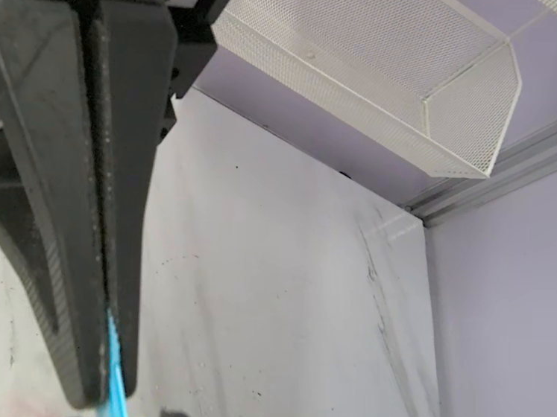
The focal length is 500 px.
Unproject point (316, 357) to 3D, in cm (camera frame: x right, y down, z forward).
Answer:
(3.0, 13.8, 55.7)

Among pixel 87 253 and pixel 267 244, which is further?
pixel 267 244

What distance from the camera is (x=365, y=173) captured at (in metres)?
0.742

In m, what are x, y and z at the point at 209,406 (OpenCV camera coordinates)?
(-0.064, 0.161, 0.458)

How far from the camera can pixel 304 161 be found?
678 millimetres

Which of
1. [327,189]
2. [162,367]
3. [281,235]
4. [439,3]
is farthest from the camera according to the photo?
[327,189]

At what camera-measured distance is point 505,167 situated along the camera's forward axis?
2.385ft

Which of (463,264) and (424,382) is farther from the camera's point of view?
(463,264)

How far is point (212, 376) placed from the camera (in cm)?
47.1

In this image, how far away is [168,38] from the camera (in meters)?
0.113

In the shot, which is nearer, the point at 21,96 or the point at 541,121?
the point at 21,96

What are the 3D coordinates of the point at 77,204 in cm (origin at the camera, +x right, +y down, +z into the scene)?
(-4.0, 0.0, 9.5)

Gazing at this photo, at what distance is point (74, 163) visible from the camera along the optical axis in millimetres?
95

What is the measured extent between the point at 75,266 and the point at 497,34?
553 millimetres

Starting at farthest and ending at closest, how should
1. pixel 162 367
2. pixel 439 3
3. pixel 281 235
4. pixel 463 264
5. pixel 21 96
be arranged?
pixel 463 264 → pixel 281 235 → pixel 439 3 → pixel 162 367 → pixel 21 96

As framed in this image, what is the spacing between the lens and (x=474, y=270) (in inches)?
28.51

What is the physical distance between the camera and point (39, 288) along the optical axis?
0.112 metres

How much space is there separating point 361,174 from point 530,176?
0.182 metres

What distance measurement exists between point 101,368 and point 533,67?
62.9cm

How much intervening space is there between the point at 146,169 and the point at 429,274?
27.55 inches

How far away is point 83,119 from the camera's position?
0.096 m

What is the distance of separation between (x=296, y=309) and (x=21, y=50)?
0.498 m

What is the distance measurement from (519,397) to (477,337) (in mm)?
75
